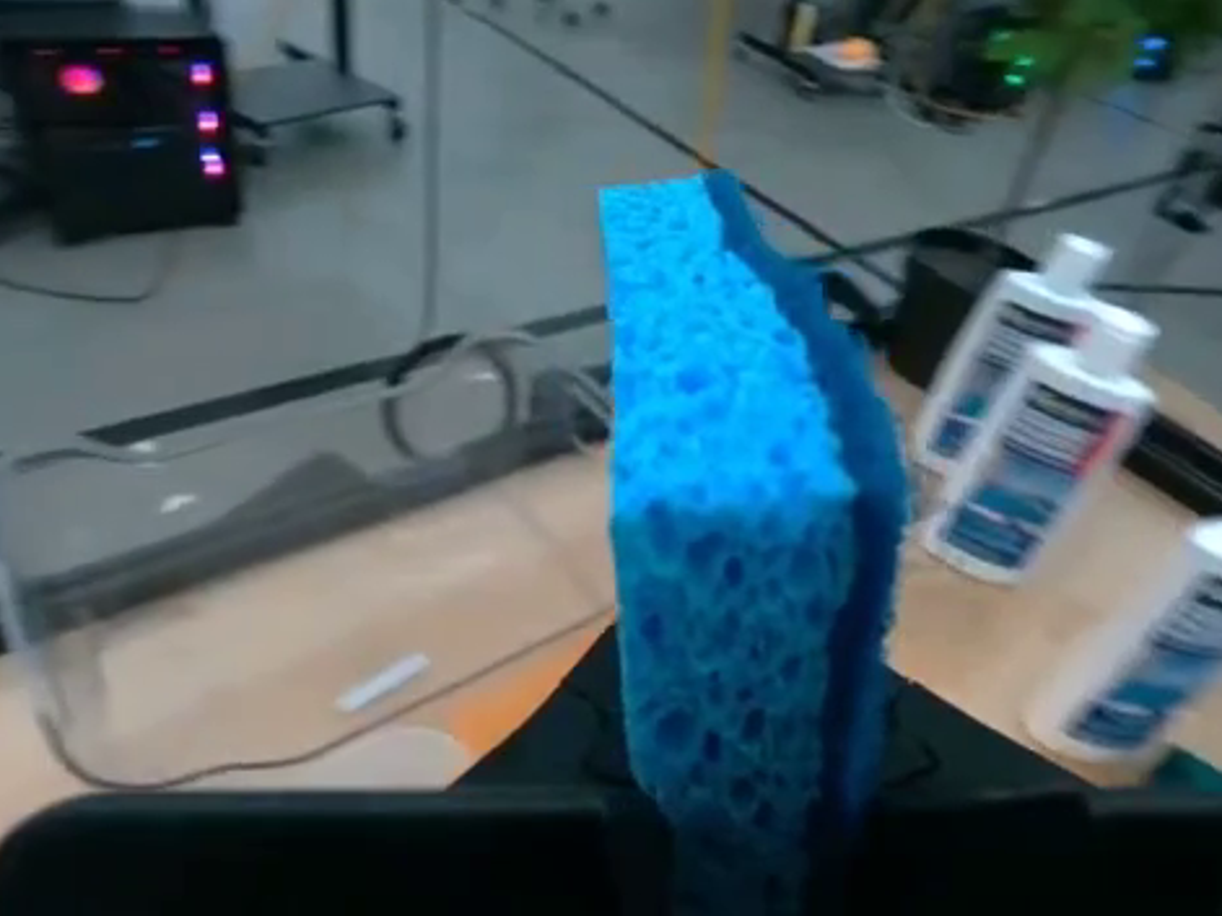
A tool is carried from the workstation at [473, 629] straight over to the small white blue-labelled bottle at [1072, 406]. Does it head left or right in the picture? Right.
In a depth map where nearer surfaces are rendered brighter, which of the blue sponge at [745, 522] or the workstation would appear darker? The workstation.
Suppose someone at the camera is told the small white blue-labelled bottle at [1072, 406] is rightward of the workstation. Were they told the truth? Yes.
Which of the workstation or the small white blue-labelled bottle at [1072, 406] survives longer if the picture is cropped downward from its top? The workstation.
